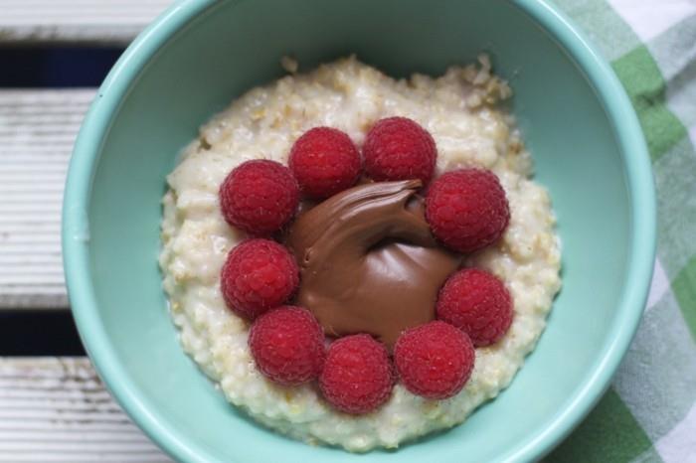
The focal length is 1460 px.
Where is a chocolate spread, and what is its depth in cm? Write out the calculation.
Location: (370, 261)
Opposite edges: (342, 192), (400, 331)
Span in pixels = √((400 - 342)² + (331 - 192)²) = 151 px
True span ≈ 3.7 cm
Distance from the camera = focal length × true span / span in pixels = 1460 × 3.7 / 151 = 35.8 cm
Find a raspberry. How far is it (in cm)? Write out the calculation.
Location: (467, 209)
Opposite edges: (428, 193), (506, 225)
Span in pixels = √((506 - 428)² + (225 - 193)²) = 84 px
True span ≈ 2.1 cm
Distance from the camera = focal length × true span / span in pixels = 1460 × 2.1 / 84 = 36.5 cm
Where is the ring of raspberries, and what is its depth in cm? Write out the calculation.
Location: (277, 268)
Opposite edges: (232, 171), (474, 350)
Span in pixels = √((474 - 232)² + (350 - 171)²) = 301 px
True span ≈ 7.3 cm
Distance from the camera = focal length × true span / span in pixels = 1460 × 7.3 / 301 = 35.4 cm
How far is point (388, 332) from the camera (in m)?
0.361
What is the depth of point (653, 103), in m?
0.408
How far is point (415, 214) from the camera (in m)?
0.364
